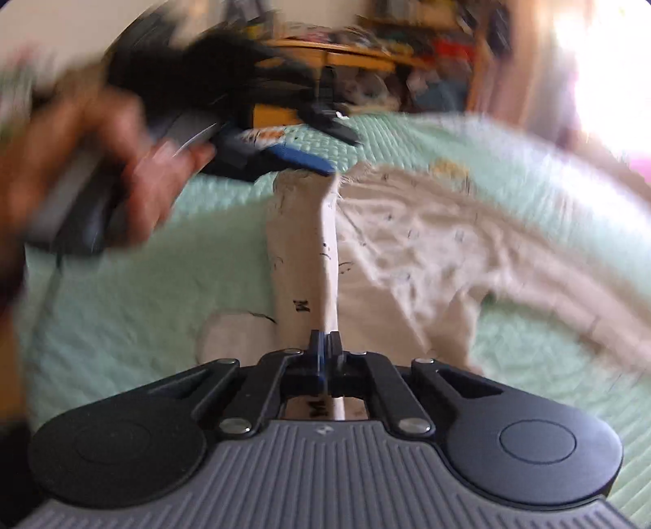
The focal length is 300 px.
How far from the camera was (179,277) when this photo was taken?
220 mm

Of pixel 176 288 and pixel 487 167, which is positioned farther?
pixel 487 167

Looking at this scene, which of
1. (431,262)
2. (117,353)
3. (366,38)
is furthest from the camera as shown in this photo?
(366,38)

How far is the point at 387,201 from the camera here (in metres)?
0.339

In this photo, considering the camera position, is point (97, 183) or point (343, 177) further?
point (343, 177)

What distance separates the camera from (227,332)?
0.182 meters

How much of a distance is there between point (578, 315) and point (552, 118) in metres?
2.055

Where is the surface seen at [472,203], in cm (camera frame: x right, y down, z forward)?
(20.3, -8.7, 38.0)

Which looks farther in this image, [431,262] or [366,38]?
[366,38]

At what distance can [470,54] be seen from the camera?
4.747 feet

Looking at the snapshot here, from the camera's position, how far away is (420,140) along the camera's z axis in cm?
59.9

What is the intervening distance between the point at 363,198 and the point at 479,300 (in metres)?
0.175

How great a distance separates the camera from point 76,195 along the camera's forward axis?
0.319 ft

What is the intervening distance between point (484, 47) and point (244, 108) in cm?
207.2

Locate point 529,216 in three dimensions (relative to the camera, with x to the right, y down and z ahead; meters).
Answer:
(0.324, -0.079, 0.400)

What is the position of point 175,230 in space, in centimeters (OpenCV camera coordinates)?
(-14.6, -3.5, 26.7)

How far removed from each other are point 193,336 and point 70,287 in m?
0.135

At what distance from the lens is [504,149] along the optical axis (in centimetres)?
79.4

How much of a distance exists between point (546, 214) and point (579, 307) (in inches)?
10.34

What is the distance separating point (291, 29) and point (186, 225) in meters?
1.829

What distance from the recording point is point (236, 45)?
13.0 cm

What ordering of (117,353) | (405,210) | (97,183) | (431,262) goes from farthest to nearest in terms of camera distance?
(405,210) → (431,262) → (117,353) → (97,183)

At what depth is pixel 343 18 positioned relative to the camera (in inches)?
65.37
